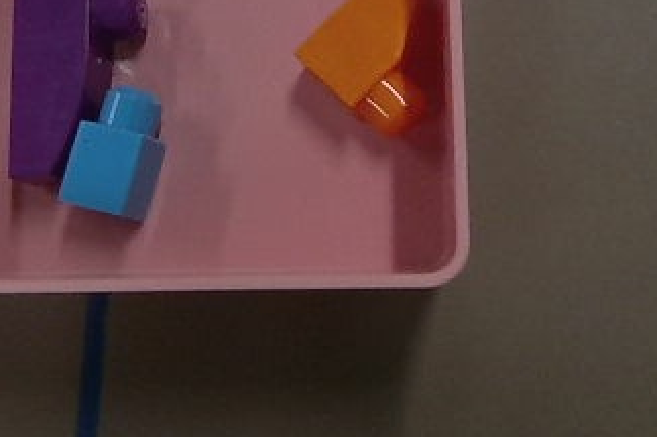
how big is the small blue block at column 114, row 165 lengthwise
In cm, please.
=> It's about 5.8cm long.
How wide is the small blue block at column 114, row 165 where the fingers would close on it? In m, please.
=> Maybe 0.040m.
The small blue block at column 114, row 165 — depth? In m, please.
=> It's about 0.421m away.
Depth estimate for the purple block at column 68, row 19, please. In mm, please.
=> Close to 439mm.
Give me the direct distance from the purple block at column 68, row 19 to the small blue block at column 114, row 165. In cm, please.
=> My estimate is 7.4cm.
